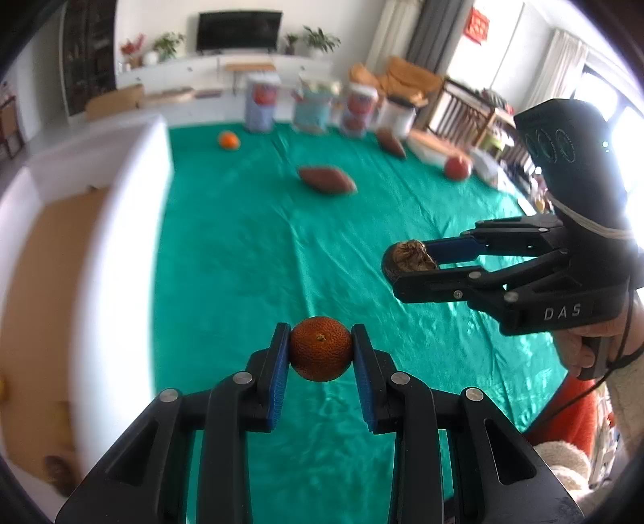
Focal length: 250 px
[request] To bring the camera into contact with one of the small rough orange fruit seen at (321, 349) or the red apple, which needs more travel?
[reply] the red apple
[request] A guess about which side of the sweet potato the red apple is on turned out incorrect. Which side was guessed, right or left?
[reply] left
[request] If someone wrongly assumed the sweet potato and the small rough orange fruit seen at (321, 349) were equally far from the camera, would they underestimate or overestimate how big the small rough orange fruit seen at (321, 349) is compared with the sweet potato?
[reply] overestimate
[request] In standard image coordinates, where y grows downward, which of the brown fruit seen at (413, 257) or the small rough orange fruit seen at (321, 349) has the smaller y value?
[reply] the brown fruit
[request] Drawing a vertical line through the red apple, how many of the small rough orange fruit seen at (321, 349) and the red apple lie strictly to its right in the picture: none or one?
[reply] none
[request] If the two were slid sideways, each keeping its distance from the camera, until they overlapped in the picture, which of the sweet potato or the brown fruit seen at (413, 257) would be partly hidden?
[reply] the sweet potato
